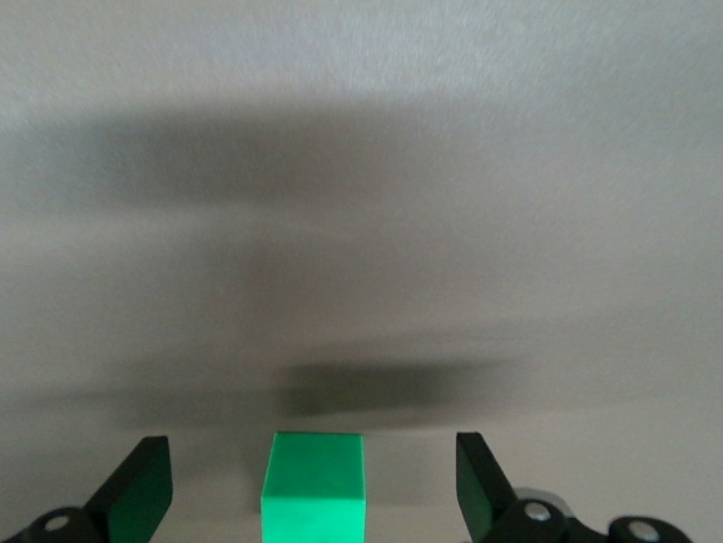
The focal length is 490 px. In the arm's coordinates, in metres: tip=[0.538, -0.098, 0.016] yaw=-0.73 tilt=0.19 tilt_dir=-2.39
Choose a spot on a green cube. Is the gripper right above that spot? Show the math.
Green cube: pixel (313, 490)
Spot straight below the gripper: (318, 407)
Offset right in the image ≈ 0.001 m
Offset up in the image ≈ -0.013 m
Image right, in the arm's axes = (cos(yaw), sin(yaw)) = (cos(-0.73), sin(-0.73)) = (0.745, -0.667)
Image up, in the arm's axes = (-sin(yaw), cos(yaw)) = (0.667, 0.745)
Move = offset right * image right + offset up * image up = 0.001 * (0.745, -0.667) + (-0.013) * (0.667, 0.745) = (-0.008, -0.010) m
Target = tip + move = (0.538, -0.098) + (-0.008, -0.010) = (0.530, -0.108) m
Distance to move = sqrt((-0.008)^2 + (-0.010)^2) = 0.013 m
Lined up (within 0.02 m)? 0.013 < 0.02, so yes
